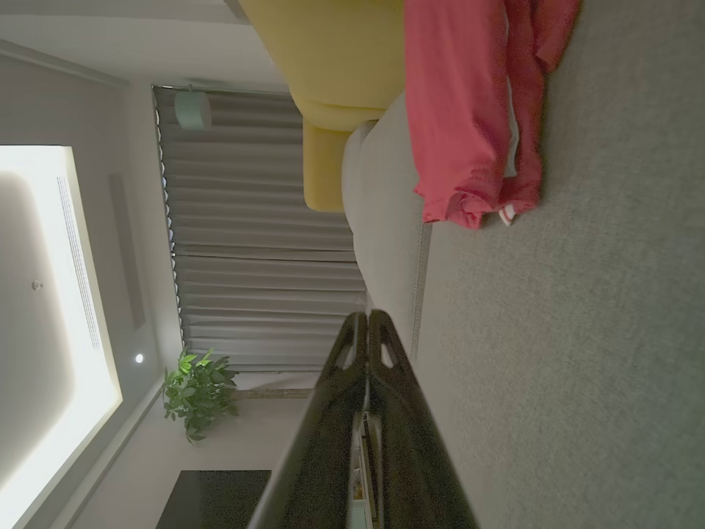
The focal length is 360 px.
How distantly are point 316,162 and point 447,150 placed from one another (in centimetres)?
264.1

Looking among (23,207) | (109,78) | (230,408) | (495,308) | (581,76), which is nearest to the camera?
(581,76)

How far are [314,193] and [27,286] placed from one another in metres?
2.113

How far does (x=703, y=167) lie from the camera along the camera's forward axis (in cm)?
10.5

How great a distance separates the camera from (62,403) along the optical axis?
9.153 feet

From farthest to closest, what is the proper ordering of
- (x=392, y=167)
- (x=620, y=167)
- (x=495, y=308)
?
(x=392, y=167) > (x=495, y=308) > (x=620, y=167)

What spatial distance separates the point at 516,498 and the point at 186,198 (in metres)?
3.909

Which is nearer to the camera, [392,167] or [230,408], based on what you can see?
[392,167]

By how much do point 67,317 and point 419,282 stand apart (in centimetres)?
332.0

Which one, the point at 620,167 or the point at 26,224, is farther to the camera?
the point at 26,224

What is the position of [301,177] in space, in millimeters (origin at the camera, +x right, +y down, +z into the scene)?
(-493, -840, 3612)

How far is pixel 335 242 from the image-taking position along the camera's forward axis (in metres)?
3.811

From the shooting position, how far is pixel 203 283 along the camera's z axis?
12.698ft

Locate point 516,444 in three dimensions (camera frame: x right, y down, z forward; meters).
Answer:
(0.089, 0.097, 0.184)

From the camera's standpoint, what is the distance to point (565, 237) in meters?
0.161

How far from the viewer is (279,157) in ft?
11.646

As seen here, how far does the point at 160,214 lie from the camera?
142.29 inches

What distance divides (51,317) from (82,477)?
1.253 meters

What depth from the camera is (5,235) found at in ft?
7.652

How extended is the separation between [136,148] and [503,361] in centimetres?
398.7

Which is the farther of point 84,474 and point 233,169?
point 233,169

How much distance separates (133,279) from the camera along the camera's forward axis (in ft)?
11.711

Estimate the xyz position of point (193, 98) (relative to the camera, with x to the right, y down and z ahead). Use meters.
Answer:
(-1.203, -1.251, 2.862)
